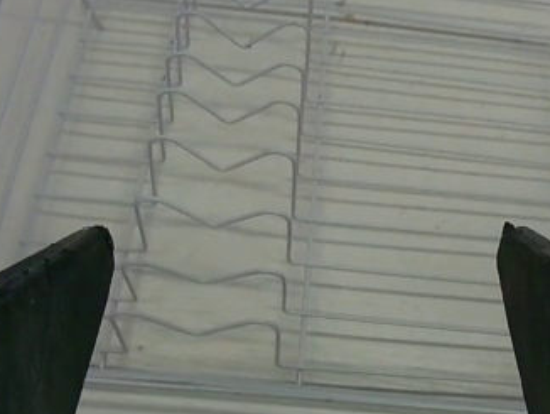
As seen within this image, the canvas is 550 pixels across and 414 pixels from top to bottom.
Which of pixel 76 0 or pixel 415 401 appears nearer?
pixel 415 401

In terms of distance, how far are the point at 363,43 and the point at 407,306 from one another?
20.6 centimetres

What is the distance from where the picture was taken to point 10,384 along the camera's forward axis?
0.348 feet

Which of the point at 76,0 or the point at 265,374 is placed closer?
the point at 265,374

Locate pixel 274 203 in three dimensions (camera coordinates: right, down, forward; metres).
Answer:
(0.000, -0.003, 0.444)

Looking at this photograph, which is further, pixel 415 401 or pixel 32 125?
pixel 32 125

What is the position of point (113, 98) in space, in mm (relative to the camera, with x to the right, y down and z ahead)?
(-114, -77, 476)

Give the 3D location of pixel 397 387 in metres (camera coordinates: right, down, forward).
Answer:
(0.074, 0.109, 0.398)

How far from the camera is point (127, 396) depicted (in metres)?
0.40

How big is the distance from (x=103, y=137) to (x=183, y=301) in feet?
0.43

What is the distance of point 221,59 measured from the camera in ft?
1.61

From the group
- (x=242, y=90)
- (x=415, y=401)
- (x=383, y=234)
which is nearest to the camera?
(x=415, y=401)

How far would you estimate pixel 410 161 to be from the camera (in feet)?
1.50

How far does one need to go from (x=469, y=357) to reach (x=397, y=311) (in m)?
0.05

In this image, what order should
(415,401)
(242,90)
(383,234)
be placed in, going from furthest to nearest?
(242,90) > (383,234) > (415,401)

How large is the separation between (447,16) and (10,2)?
33.9 cm

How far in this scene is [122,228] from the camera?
0.44 m

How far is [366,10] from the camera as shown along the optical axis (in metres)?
0.51

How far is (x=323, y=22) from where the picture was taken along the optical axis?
504 mm

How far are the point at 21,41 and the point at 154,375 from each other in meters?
0.27

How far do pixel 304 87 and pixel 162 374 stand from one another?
0.719 ft

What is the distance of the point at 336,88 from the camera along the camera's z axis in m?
0.48

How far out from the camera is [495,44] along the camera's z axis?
49.8 cm
